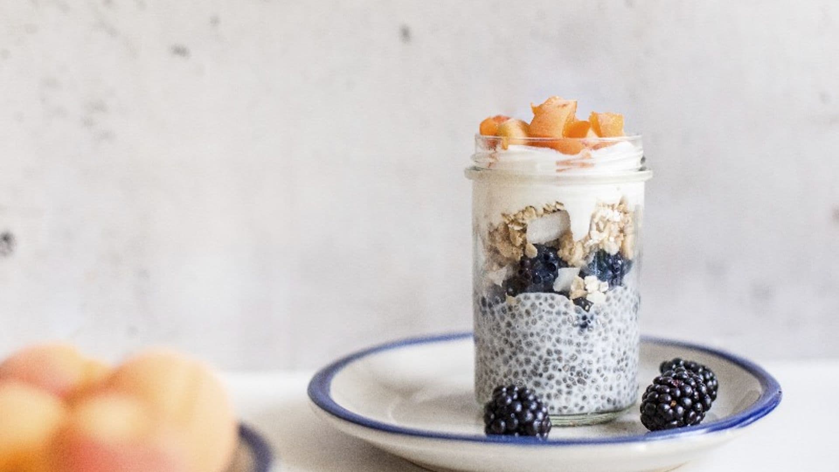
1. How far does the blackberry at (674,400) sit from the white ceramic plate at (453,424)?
Approximately 3.7 inches
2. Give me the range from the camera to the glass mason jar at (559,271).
Approximately 20.2 inches
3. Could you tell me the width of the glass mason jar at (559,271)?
Approximately 2.6 inches
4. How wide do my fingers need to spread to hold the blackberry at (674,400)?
Approximately 0.9 inches
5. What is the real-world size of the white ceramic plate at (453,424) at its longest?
Approximately 7.4 inches
